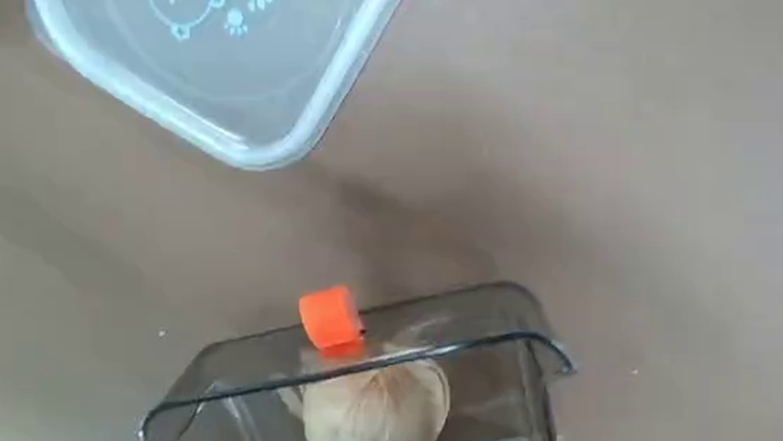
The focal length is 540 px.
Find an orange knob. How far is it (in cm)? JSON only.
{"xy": [326, 315], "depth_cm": 16.3}
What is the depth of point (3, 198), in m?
0.232
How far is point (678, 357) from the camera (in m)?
0.252
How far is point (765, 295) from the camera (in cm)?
23.6
